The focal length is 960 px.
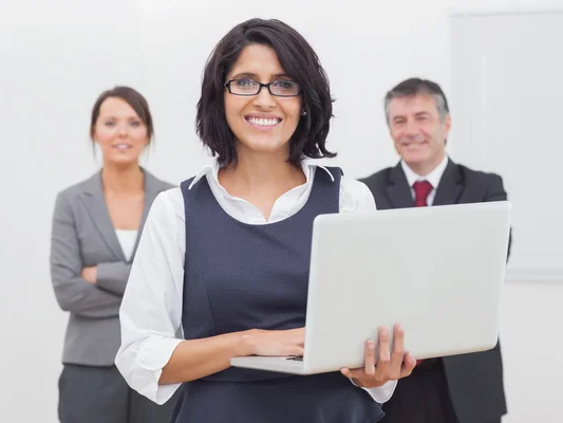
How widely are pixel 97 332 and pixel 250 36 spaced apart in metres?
1.84

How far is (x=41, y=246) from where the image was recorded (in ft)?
16.6

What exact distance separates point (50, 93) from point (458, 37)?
2.12 m

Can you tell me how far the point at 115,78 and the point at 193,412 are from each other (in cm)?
350

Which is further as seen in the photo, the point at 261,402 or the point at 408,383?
the point at 408,383

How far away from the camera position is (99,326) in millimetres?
3473

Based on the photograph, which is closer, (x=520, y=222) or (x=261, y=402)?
(x=261, y=402)

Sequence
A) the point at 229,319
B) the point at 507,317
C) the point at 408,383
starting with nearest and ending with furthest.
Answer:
the point at 229,319, the point at 408,383, the point at 507,317

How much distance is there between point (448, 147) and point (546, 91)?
54 cm

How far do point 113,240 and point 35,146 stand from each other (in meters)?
1.70

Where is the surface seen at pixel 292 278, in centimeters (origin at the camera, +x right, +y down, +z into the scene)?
(2, 13, 181)

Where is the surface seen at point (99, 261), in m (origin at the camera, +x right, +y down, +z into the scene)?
(-0.67, 0.19, 3.55)

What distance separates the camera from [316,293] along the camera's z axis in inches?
61.6

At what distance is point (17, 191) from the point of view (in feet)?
16.5

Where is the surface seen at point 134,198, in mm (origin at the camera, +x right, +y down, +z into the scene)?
(-562, -51, 3681)

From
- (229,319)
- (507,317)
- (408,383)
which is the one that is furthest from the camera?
(507,317)

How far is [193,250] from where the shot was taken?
1.84 metres

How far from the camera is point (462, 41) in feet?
15.4

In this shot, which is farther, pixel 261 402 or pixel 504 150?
pixel 504 150

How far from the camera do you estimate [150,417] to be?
11.0ft

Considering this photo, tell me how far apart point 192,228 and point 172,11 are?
3423mm

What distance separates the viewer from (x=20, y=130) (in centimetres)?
501

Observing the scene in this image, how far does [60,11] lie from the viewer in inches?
199
